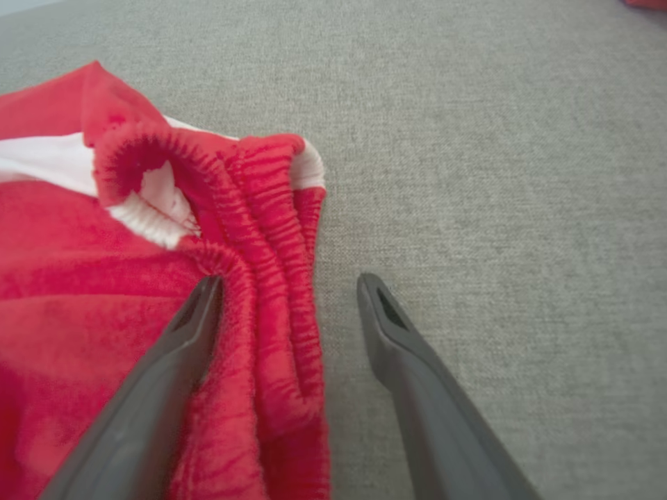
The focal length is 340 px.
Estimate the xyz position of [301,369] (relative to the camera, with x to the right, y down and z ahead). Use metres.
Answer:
(-0.009, 0.034, 0.094)

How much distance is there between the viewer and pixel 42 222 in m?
0.12

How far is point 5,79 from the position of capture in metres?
0.19

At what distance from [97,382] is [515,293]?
0.12 metres

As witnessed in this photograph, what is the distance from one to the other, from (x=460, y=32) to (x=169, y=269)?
165mm

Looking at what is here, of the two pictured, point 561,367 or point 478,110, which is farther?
point 478,110

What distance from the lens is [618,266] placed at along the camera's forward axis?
0.10m

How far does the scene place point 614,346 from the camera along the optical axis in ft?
0.31

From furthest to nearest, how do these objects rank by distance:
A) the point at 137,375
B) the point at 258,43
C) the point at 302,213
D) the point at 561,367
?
the point at 258,43, the point at 302,213, the point at 561,367, the point at 137,375

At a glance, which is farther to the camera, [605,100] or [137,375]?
[605,100]

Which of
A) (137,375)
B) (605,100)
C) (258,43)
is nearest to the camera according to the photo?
(137,375)

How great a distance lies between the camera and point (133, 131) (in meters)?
0.09

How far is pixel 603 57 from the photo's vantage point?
15.1 centimetres

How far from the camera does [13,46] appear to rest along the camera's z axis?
22.0 centimetres

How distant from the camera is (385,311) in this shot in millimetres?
94

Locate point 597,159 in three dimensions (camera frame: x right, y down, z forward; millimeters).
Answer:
(88, -30, 124)

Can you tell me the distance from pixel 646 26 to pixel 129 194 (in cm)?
22.2

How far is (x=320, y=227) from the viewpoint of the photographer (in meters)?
0.12

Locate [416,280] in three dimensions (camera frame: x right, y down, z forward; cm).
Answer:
(2.5, 0.9, 10.6)

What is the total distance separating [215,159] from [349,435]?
0.09m

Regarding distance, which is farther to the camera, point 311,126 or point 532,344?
point 311,126

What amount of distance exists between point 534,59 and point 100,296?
0.19 m

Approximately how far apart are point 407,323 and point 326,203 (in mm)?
53
